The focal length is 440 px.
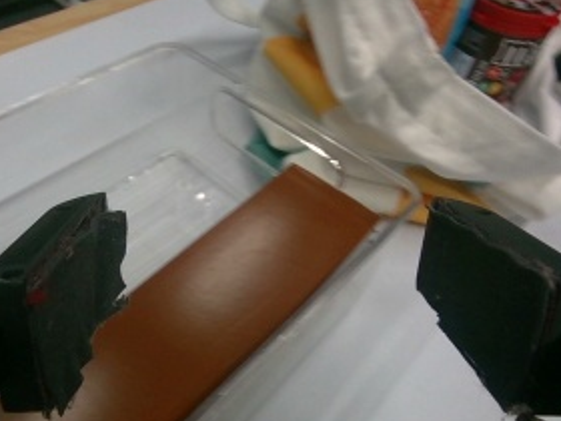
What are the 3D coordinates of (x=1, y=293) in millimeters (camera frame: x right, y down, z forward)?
(-41, 12, 59)

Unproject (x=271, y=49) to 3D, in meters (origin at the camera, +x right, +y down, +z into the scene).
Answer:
(-0.006, -0.103, 0.278)

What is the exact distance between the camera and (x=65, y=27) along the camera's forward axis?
1.348 feet

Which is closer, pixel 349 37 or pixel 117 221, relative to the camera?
pixel 117 221

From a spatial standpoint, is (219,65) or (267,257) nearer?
(267,257)

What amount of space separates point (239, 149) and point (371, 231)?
137mm

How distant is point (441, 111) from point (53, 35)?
14.63 inches

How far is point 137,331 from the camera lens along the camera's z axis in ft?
0.462

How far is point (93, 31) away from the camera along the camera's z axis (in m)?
0.375

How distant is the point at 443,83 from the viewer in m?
0.197

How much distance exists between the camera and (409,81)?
7.60 inches

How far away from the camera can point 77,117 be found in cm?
29.8

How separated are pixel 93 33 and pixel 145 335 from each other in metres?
0.333

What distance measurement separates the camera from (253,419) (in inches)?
7.38

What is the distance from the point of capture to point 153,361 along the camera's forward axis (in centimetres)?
13.5

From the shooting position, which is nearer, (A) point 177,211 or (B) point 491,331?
(B) point 491,331

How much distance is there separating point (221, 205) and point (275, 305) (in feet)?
0.391

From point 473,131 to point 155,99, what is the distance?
22.0 centimetres

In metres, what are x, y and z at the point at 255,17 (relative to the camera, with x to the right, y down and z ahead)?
(-0.021, -0.159, 0.356)

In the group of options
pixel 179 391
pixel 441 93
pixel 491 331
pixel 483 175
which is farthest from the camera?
pixel 483 175

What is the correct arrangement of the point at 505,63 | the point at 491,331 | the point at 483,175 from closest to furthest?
the point at 491,331
the point at 483,175
the point at 505,63

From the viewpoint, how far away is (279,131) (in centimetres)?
27.8

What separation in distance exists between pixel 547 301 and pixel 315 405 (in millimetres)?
147
